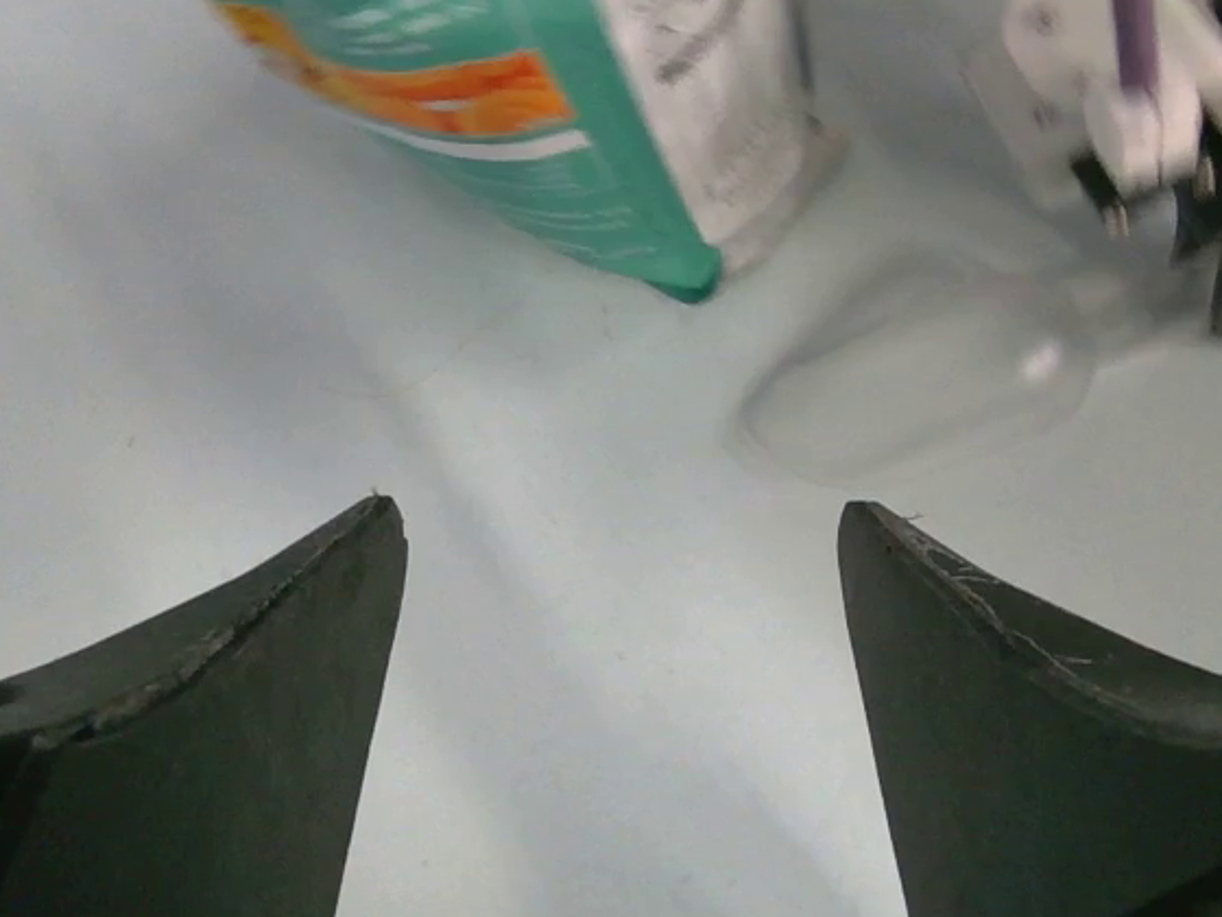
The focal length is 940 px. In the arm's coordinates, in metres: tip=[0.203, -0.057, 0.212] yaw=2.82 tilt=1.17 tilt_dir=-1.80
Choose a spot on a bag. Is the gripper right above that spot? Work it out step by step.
Bag: pixel (546, 25)
Going straight down, the gripper lands at: (735, 610)
Error right in the image ≈ -0.024 m
Error up in the image ≈ 0.124 m
Image right, in the arm's axes = (cos(yaw), sin(yaw)) = (cos(2.82), sin(2.82)) = (-0.949, 0.316)
Image up, in the arm's axes = (-sin(yaw), cos(yaw)) = (-0.316, -0.949)
Move = error right * image right + error up * image up = -0.024 * (-0.949, 0.316) + 0.124 * (-0.316, -0.949) = (-0.016, -0.125) m
Goal = tip + move = (0.203, -0.057) + (-0.016, -0.125) = (0.187, -0.182) m
Distance to move = sqrt((-0.016)^2 + (-0.125)^2) = 0.126 m
Lined up (within 0.02 m)? 0.126 >= 0.02, so no
